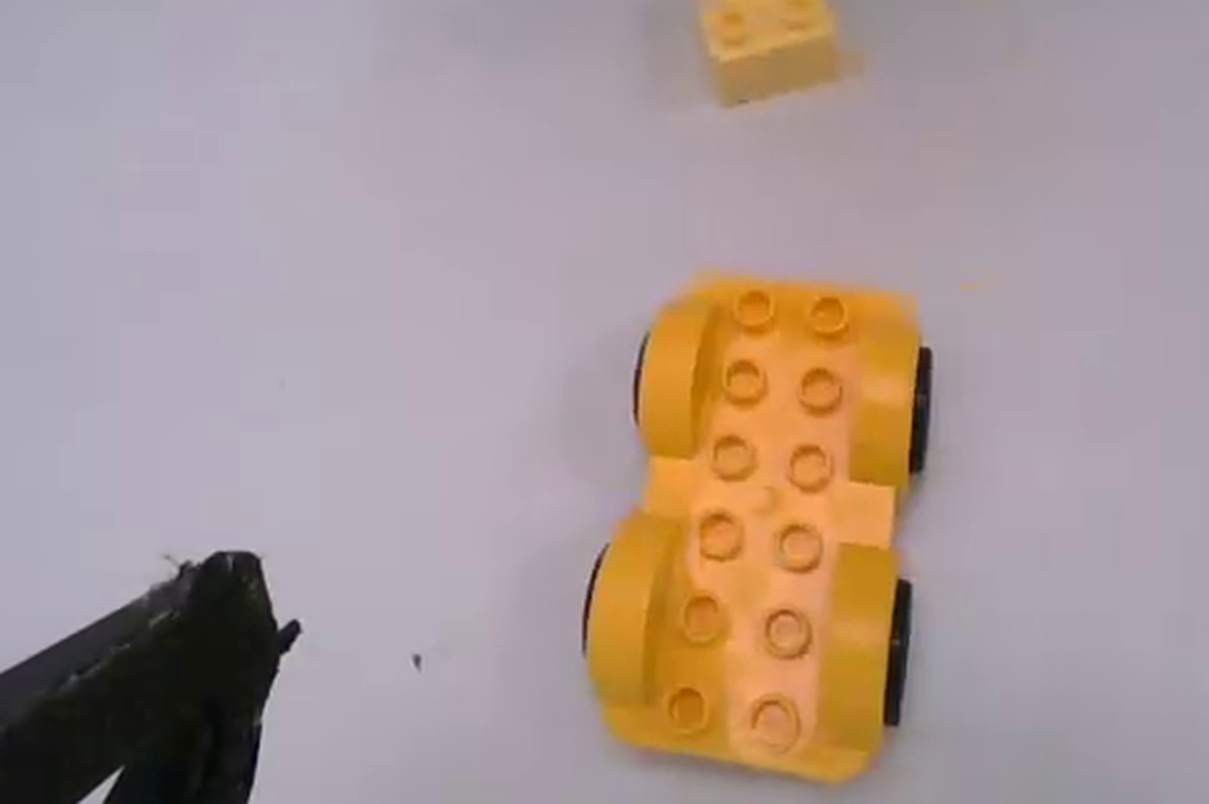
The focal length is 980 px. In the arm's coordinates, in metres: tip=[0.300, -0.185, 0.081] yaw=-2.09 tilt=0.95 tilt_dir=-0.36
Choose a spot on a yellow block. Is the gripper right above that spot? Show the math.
Yellow block: pixel (750, 600)
Going straight down, the gripper lands at: (857, 678)
Offset right in the picture ≈ -0.020 m
Offset up in the picture ≈ 0.015 m
Picture right, in the arm's axes = (cos(yaw), sin(yaw)) = (cos(-2.09), sin(-2.09)) = (-0.496, -0.868)
Picture up, in the arm's axes = (-sin(yaw), cos(yaw)) = (0.868, -0.496)
Move = offset right · picture right + offset up · picture up = -0.020 · (-0.496, -0.868) + 0.015 · (0.868, -0.496) = (0.023, 0.010) m
Target = tip + move = (0.300, -0.185) + (0.023, 0.010) = (0.323, -0.175) m
Distance to move = √(0.023² + 0.010²) = 0.025 m
Lined up (within 0.02 m)? 0.025 ≥ 0.02, so no
